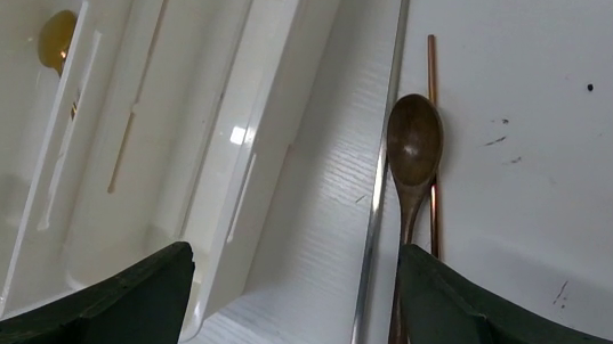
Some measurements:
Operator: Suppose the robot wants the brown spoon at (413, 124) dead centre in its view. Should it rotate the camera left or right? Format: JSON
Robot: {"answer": "right"}
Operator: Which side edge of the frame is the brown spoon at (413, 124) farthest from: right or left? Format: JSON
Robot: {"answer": "left"}
